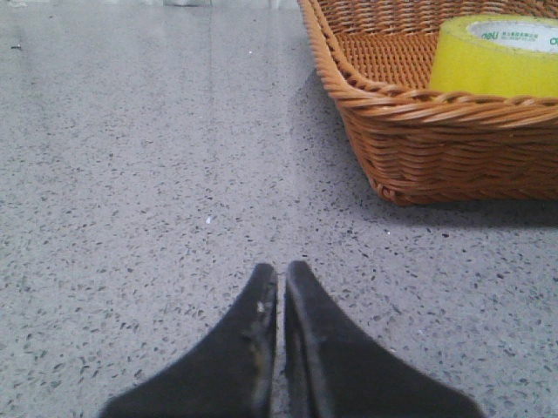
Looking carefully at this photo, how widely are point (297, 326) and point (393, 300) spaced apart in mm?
97

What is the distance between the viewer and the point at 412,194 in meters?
0.21

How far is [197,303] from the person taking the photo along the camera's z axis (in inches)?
6.60

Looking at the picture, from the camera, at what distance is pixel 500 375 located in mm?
146

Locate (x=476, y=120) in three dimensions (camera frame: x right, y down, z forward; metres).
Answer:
(0.073, -0.027, 0.162)

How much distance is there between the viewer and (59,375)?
0.14 metres

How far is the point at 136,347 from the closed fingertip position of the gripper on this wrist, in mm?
65

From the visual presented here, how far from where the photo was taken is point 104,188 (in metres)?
0.23

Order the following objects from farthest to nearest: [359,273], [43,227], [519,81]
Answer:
1. [519,81]
2. [43,227]
3. [359,273]

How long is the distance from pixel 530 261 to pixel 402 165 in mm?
69

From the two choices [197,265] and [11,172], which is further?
[11,172]

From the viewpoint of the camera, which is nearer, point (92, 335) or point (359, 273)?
point (92, 335)

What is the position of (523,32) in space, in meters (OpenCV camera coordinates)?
(0.160, -0.104, 0.285)

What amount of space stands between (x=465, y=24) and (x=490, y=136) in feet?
0.44

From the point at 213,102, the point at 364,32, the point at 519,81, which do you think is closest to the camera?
the point at 519,81

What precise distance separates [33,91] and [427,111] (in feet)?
1.00

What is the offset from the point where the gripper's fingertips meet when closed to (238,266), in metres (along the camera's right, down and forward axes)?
(-0.017, -0.001, 0.068)

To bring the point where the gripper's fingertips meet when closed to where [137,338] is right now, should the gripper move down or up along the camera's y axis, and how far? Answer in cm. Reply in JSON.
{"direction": "down", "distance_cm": 1.9}

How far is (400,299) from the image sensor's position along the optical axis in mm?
172

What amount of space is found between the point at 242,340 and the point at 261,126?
232mm

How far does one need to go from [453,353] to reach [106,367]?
119mm

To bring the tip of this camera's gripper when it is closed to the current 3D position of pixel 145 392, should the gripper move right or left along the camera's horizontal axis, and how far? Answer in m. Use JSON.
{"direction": "left", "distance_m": 0.017}

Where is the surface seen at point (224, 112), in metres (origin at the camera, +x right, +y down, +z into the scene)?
(-0.040, -0.057, 0.311)

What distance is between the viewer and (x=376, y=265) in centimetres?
18.7

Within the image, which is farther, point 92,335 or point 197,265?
point 197,265

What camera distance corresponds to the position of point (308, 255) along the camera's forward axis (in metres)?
0.19

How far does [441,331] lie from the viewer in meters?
0.16
